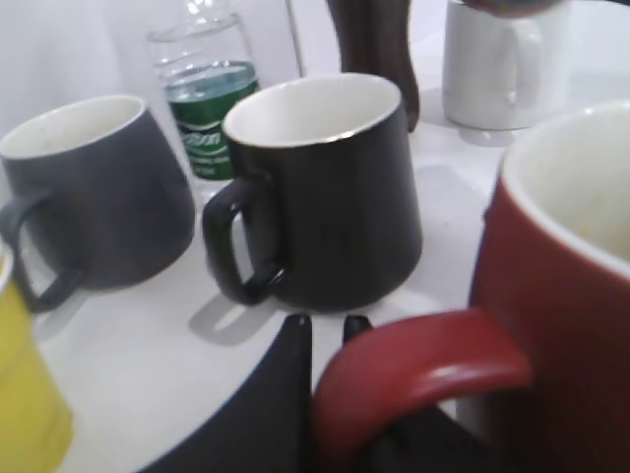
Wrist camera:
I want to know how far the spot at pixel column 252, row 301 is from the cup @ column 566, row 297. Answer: ~15.2 cm.
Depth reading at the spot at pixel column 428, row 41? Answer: ~55.6 cm.
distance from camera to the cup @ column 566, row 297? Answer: ~6.7 cm.
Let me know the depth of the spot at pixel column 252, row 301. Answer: ~20.4 cm.
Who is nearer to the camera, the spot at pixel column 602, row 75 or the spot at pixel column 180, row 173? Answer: The spot at pixel column 180, row 173.
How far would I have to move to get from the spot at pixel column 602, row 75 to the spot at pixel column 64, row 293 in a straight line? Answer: ~41.9 cm.
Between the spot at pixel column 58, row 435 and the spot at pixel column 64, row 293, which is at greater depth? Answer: The spot at pixel column 64, row 293.
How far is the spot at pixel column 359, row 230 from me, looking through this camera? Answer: ~20.7 cm.
